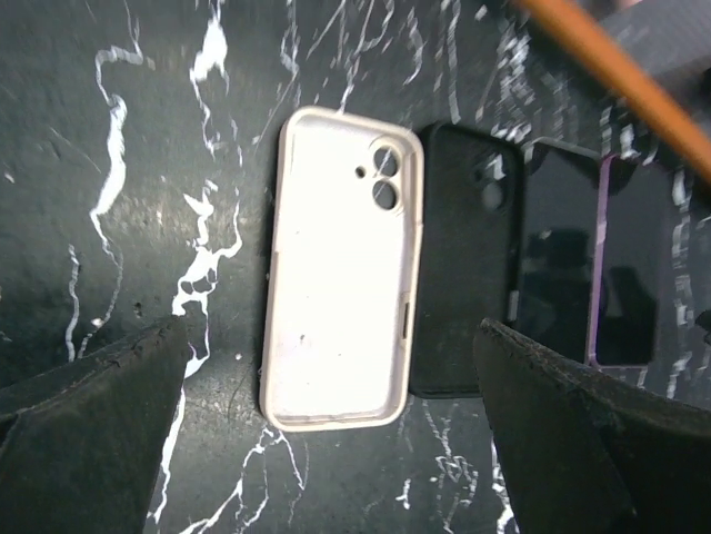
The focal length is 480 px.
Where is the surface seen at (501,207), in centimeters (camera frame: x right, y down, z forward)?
(8.7, -3.5, 29.0)

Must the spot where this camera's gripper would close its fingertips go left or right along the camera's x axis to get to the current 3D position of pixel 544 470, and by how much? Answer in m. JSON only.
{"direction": "right", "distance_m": 0.048}

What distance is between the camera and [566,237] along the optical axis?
0.313m

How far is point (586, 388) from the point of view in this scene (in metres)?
0.091

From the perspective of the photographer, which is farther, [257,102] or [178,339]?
[257,102]

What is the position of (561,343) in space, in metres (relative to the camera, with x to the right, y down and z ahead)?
(0.131, 0.049, 0.310)

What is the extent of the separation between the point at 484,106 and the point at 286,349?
0.607 ft

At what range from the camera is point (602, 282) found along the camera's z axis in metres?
0.333

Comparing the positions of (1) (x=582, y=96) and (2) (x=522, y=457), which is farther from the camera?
(1) (x=582, y=96)

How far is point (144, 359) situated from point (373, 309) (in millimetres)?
145

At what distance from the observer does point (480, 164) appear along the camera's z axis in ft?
0.926

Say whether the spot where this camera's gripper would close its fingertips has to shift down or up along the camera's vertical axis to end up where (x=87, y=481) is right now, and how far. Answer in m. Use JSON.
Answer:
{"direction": "down", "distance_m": 0.022}

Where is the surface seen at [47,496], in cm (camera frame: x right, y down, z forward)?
(-5.1, 3.8, 7.6)

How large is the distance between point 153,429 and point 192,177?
0.394 feet

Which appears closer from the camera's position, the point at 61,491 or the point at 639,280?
the point at 61,491

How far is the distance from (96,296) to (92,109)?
0.075 metres

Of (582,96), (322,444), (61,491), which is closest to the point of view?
(61,491)

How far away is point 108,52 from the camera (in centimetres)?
19.1

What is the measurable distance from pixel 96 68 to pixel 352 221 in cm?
12.9

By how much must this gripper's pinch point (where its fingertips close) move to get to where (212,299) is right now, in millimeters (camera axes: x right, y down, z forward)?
(-55, -5, 63)

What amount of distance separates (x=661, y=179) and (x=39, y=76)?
0.408 m

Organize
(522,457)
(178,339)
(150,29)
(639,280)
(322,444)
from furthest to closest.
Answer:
(639,280), (322,444), (150,29), (178,339), (522,457)

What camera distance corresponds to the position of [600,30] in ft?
1.103

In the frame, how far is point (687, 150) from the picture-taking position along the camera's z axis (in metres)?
0.353

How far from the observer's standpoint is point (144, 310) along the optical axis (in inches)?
7.80

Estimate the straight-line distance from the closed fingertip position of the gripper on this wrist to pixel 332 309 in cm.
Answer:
8.7

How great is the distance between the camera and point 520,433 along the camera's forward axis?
0.114 metres
